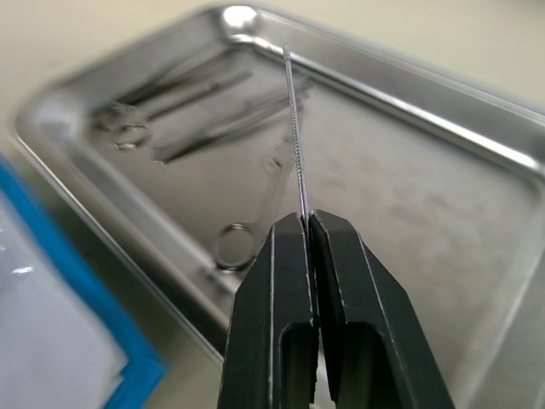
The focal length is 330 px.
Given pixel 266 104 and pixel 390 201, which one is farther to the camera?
pixel 266 104

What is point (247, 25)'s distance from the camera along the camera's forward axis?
0.259m

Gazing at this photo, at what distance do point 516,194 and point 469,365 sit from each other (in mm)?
102

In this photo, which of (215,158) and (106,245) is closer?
(106,245)

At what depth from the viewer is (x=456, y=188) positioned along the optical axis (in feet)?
0.603

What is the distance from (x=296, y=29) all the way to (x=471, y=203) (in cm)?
16.9

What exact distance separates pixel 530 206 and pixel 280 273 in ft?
0.573

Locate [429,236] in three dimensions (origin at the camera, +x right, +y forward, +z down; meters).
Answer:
(0.079, 0.165, 0.017)

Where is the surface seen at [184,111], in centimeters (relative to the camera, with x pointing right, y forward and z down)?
(-6.1, 23.3, -6.4)

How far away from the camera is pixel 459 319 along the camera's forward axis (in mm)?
143

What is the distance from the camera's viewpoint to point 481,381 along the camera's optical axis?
12.8 centimetres

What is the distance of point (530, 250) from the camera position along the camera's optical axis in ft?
0.524

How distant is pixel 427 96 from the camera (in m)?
0.205

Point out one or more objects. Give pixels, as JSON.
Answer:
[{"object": "thin metal instrument", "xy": [295, 129]}]

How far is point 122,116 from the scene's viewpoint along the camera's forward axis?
23.0 cm

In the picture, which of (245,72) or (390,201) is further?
(245,72)

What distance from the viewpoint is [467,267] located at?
6.10 inches

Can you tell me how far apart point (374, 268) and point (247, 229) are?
0.114 m
